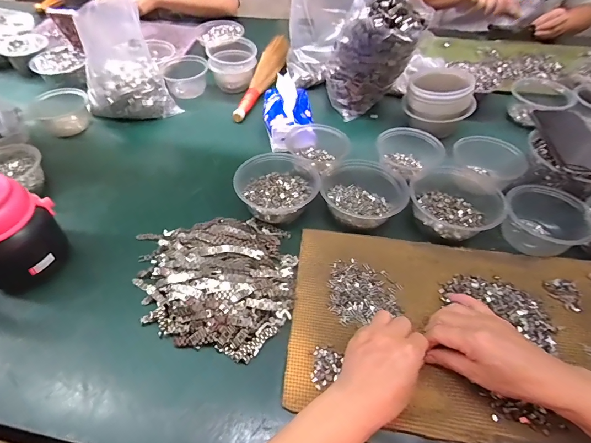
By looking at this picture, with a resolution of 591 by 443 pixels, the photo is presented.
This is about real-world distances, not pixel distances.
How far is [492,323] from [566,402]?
8.3 centimetres

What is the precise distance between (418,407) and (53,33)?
128.4cm

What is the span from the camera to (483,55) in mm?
927

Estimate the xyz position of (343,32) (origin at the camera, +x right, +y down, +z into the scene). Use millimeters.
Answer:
(92, -376, 699)

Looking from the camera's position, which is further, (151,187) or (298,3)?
(298,3)

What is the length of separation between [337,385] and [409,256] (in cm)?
25.1

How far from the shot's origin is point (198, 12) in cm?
105.3

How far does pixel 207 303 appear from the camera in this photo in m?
0.427

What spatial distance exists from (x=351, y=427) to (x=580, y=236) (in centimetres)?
46.0

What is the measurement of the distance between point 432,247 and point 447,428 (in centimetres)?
24.3

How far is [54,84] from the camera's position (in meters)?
0.785

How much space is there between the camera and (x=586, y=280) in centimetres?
50.3

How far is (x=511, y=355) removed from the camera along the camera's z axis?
359mm

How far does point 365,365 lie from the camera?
34.5 centimetres

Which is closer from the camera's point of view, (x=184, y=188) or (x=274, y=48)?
(x=184, y=188)

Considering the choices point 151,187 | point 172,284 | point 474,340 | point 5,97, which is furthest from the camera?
point 5,97

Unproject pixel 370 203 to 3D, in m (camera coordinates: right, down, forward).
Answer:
(0.121, -0.029, 0.581)

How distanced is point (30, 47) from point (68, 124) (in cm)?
34.7

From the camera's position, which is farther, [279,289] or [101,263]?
[101,263]

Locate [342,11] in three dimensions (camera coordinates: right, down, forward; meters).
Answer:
(0.106, -0.488, 0.816)

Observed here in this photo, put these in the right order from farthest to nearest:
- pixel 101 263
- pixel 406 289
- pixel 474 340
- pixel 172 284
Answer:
pixel 101 263 → pixel 406 289 → pixel 172 284 → pixel 474 340

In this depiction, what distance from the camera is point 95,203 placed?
57.9cm

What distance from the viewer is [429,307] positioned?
47.1cm
